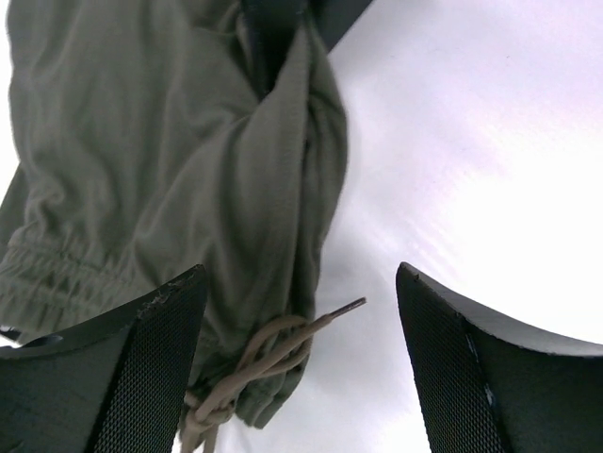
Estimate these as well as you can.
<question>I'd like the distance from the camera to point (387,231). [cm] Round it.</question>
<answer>19</answer>
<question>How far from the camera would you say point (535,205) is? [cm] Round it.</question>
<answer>17</answer>
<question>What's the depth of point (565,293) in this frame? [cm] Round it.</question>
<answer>17</answer>
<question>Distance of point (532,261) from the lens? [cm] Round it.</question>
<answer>17</answer>
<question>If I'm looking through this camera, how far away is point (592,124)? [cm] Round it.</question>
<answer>17</answer>
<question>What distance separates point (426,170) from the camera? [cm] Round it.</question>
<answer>19</answer>
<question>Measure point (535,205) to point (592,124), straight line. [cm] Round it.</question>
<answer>4</answer>
